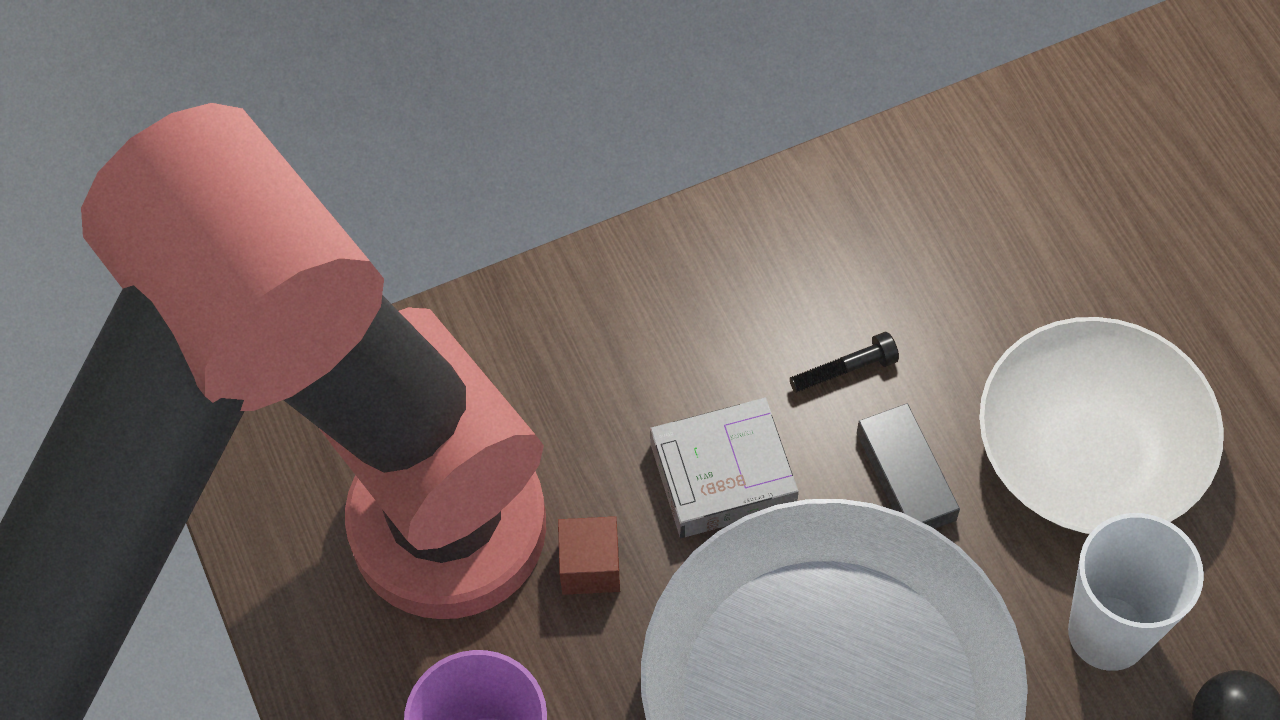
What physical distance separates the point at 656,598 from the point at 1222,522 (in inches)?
14.94

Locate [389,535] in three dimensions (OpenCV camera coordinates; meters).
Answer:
(-0.163, 0.114, 1.384)

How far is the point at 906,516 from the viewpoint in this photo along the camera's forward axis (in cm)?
137.3

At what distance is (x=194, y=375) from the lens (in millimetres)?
974

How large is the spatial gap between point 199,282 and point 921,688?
607 mm

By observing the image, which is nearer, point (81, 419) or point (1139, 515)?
point (81, 419)

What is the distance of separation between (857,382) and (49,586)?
2.143ft

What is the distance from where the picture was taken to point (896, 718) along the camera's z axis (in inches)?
53.31

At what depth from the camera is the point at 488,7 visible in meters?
2.750

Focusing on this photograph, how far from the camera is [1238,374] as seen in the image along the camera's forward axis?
146.6 centimetres

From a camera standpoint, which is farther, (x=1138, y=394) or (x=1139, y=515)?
(x=1138, y=394)

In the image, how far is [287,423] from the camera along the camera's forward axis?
146.0 centimetres

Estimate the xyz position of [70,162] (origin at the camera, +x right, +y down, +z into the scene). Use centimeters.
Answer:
(-70.8, -24.6, 265.3)

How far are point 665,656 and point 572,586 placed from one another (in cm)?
8.1

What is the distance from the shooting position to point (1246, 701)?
4.268 ft

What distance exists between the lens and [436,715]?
1.319m

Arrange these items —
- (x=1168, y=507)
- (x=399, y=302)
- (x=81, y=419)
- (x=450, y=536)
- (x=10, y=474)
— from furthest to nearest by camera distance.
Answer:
(x=10, y=474)
(x=399, y=302)
(x=1168, y=507)
(x=450, y=536)
(x=81, y=419)
